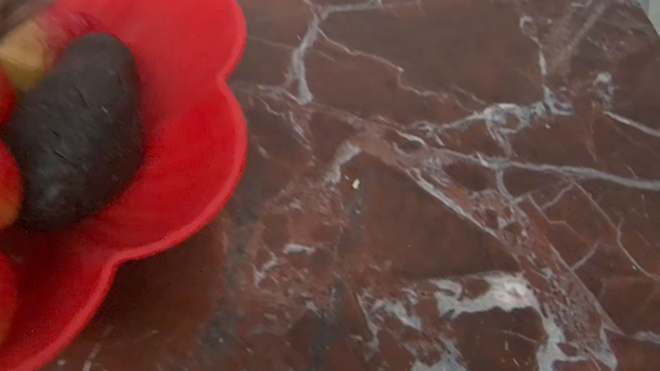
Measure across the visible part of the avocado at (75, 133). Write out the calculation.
True size ≈ 6.5 cm
Edges: (59, 56), (92, 214)
Apparent size = √((92 − 59)² + (214 − 56)²) = 161 px
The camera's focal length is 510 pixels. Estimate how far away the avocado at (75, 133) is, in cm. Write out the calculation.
Distance = focal length × true size / apparent size = 510 × 6.5 / 161 = 20.6 cm
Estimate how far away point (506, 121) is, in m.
0.30
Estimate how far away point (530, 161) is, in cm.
28.8
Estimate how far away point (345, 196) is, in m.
0.26
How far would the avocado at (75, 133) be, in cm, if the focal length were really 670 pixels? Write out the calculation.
Distance = focal length × true size / apparent size = 670 × 6.5 / 161 = 27.0 cm
